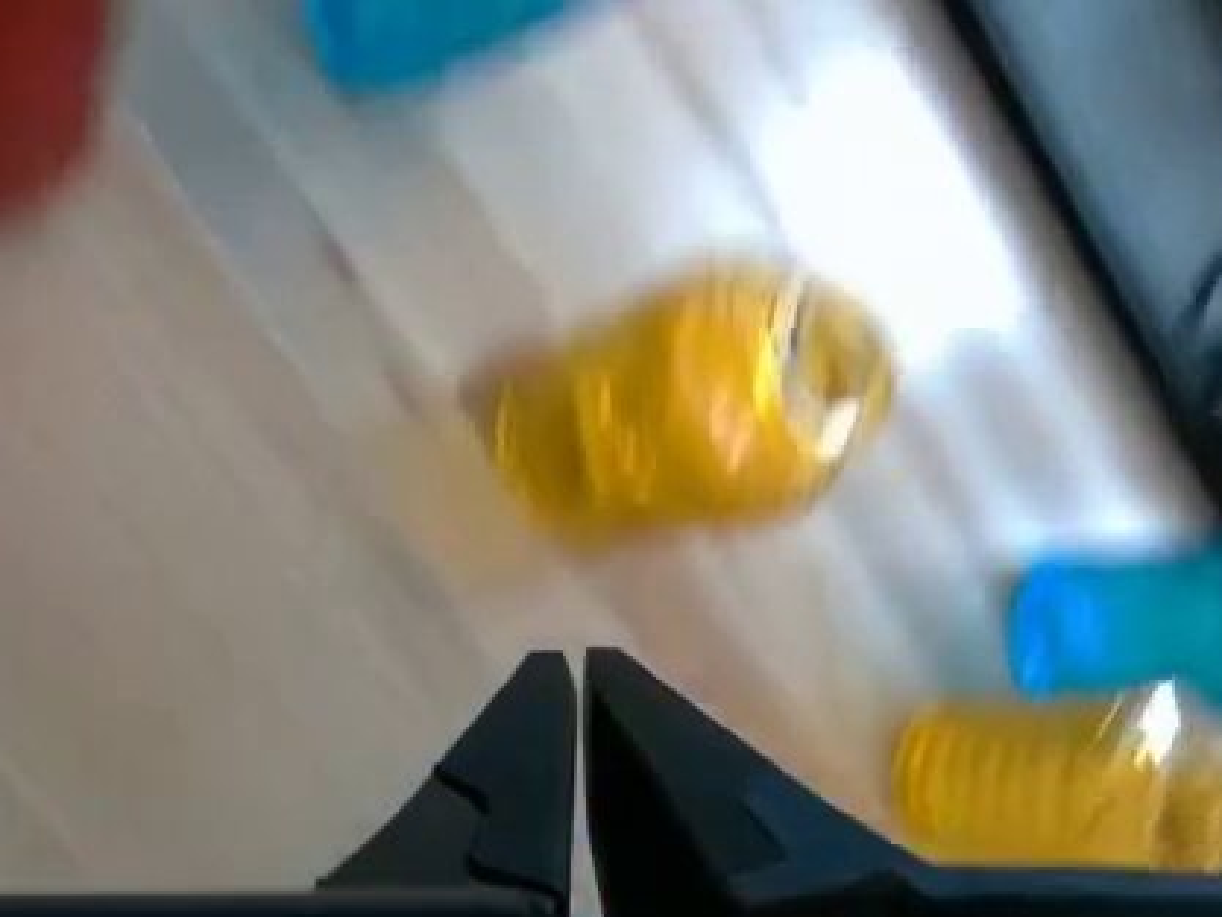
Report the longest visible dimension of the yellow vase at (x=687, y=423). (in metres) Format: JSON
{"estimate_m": 0.098}
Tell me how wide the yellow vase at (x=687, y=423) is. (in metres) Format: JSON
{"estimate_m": 0.053}
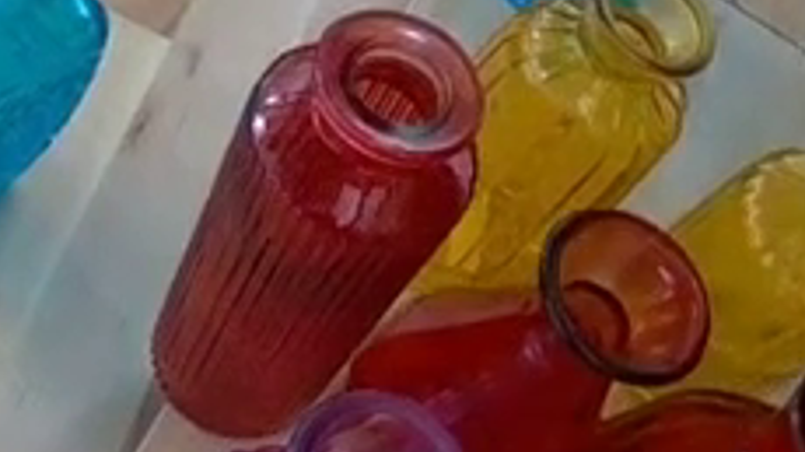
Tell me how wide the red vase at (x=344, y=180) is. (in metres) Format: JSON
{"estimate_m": 0.051}
